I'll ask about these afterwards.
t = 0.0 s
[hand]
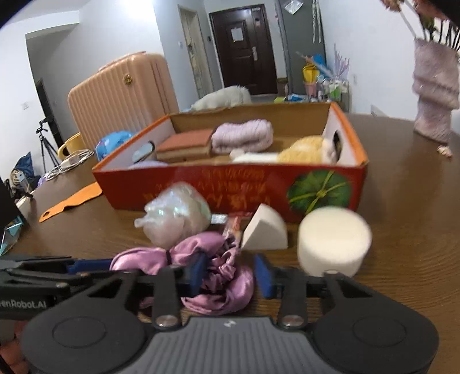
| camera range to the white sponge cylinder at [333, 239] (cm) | 14.7 |
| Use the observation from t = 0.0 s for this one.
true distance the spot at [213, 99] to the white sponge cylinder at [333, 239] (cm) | 285.2 |
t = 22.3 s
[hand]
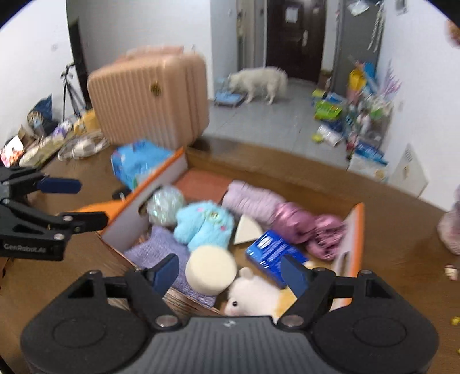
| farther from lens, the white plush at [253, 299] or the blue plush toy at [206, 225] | blue plush toy |
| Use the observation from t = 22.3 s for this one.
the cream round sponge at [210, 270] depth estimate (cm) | 24.8 |
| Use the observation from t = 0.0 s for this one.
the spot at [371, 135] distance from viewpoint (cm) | 34.6 |
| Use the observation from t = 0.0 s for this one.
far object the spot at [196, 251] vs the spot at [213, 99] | spot at [213, 99] |
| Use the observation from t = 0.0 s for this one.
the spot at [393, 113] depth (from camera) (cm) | 81.5 |
